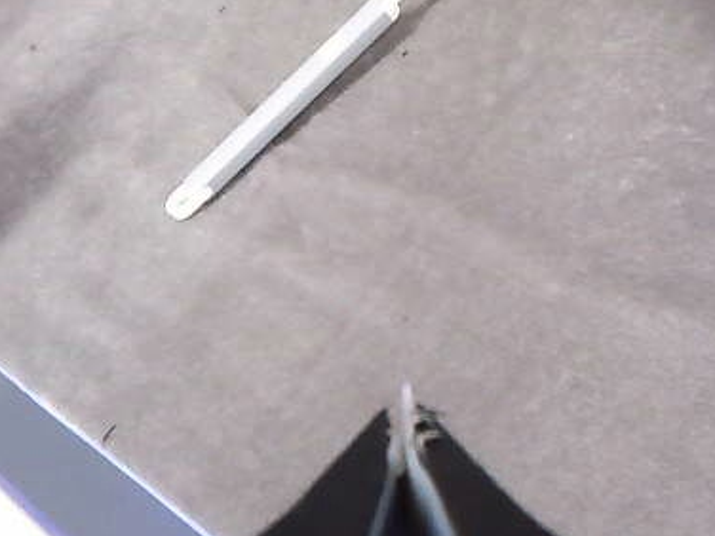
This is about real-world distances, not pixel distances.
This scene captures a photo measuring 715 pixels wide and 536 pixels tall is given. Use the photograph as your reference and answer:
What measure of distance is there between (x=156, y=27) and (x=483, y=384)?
0.34 metres

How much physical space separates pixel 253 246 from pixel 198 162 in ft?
0.25

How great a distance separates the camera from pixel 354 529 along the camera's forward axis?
0.09 m

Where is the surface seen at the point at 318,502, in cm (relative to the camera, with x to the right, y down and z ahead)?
(-0.4, 2.7, 9.8)

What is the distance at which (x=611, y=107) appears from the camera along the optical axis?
390mm

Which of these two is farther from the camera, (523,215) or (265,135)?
(265,135)

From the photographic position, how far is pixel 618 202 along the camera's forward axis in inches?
14.31

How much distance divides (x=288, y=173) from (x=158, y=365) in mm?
117

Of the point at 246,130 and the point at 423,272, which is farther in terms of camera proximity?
the point at 246,130

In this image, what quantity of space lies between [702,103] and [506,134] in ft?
0.29

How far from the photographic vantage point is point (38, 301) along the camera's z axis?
46.9 cm

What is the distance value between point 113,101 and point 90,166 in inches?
1.91

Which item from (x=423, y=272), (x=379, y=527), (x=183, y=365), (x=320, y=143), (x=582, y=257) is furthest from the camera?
(x=320, y=143)

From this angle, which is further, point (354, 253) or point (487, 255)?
point (354, 253)

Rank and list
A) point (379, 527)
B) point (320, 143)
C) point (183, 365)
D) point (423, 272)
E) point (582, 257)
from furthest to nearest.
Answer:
point (320, 143) > point (183, 365) > point (423, 272) > point (582, 257) > point (379, 527)

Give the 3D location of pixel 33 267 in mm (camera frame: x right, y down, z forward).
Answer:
(-178, -1, 485)

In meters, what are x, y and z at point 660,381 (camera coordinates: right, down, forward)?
(0.114, 0.043, 0.318)

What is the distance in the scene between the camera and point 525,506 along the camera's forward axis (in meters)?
0.32

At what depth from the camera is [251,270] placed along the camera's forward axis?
0.42 metres

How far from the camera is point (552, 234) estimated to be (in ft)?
1.21

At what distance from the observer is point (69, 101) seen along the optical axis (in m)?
0.55

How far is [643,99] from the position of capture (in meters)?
0.39

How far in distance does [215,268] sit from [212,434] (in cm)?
8.8
